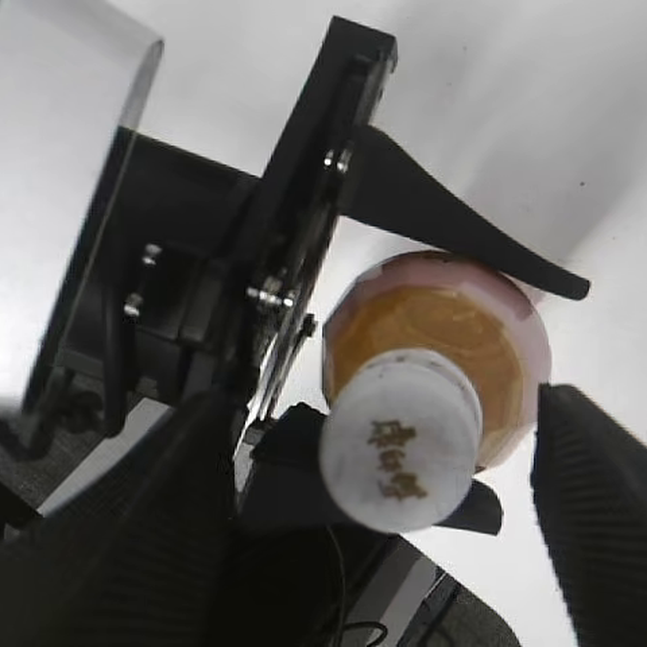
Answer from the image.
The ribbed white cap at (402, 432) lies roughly 0.4 inches from the fingertips.
